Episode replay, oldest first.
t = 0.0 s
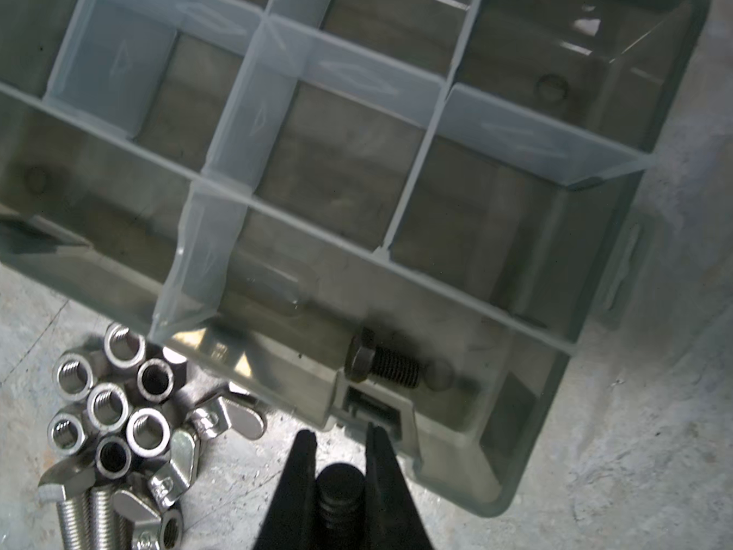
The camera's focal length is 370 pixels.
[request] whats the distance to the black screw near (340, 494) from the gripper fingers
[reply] 25 millimeters
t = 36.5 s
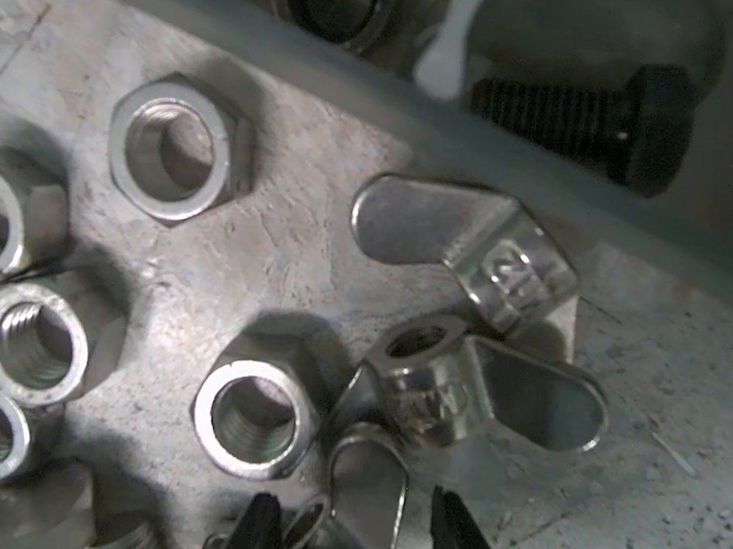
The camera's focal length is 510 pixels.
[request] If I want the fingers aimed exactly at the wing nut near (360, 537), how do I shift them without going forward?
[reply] right: 3 millimeters, down: 3 millimeters
